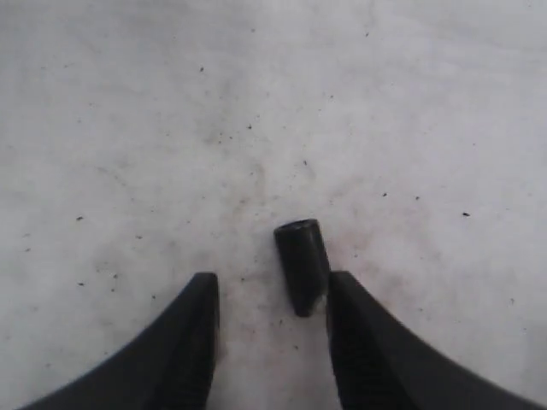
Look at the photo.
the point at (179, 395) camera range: 3 in
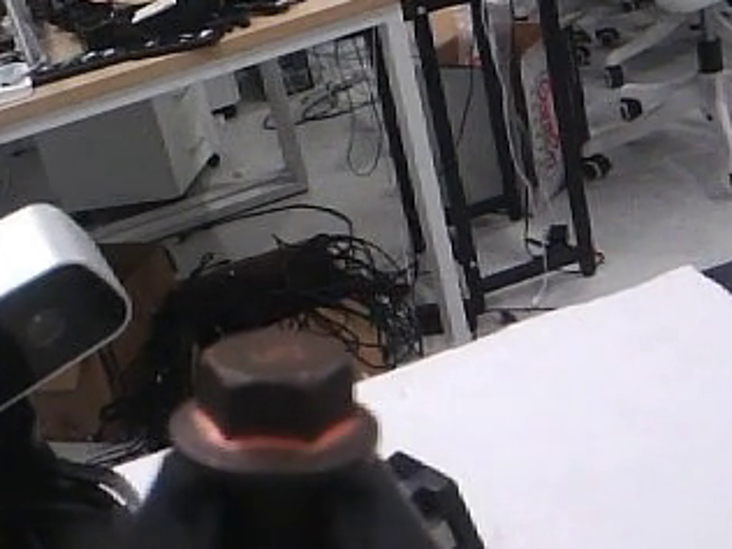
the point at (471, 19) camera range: 91 in
